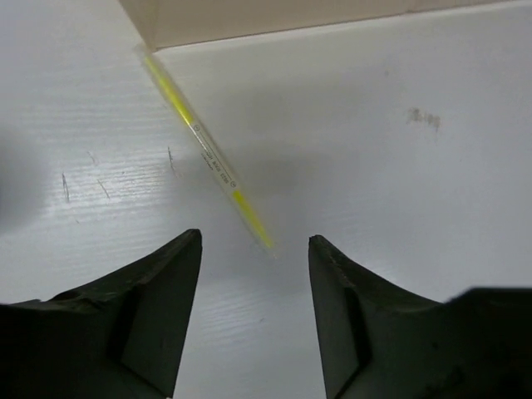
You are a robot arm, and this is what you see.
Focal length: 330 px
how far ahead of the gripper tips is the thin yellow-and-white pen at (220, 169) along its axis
approximately 6.7 cm
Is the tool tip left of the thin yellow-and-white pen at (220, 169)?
nope
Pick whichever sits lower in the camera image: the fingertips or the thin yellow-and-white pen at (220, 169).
the fingertips
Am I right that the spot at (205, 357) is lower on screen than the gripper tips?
yep
